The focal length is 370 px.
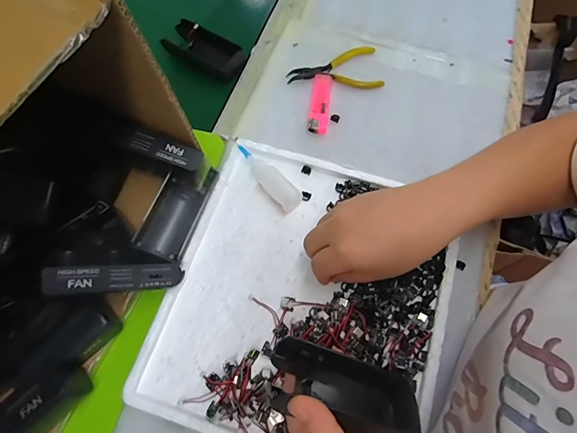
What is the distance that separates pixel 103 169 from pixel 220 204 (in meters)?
0.11

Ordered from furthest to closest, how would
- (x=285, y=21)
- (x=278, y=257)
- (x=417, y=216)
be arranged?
(x=285, y=21) → (x=278, y=257) → (x=417, y=216)

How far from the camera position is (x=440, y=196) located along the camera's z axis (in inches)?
11.30

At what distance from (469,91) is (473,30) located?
0.315 ft

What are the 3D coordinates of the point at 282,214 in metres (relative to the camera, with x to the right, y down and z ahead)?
(-0.005, -0.002, 0.378)

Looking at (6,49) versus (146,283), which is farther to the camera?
(146,283)

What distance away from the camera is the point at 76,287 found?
0.30m

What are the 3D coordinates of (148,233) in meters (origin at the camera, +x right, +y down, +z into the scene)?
(-0.136, 0.016, 0.363)

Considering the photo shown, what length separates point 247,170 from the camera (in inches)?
15.40

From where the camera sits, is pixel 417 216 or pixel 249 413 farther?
pixel 249 413

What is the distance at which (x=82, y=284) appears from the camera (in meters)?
0.30

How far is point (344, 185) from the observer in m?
0.39

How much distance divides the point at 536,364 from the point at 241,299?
0.773ft

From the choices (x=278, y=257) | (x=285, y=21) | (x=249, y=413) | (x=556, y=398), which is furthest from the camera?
(x=285, y=21)

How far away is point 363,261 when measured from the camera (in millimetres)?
277

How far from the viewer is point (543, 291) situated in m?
0.23

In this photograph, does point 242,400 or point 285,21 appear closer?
point 242,400

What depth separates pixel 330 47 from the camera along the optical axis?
1.562 feet

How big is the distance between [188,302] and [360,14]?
0.42m

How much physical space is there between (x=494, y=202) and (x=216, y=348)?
267 millimetres

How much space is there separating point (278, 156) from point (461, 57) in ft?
0.91

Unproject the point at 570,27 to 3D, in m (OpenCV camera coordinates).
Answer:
(0.660, -0.443, 0.832)

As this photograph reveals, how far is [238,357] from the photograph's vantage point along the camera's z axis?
1.079 feet
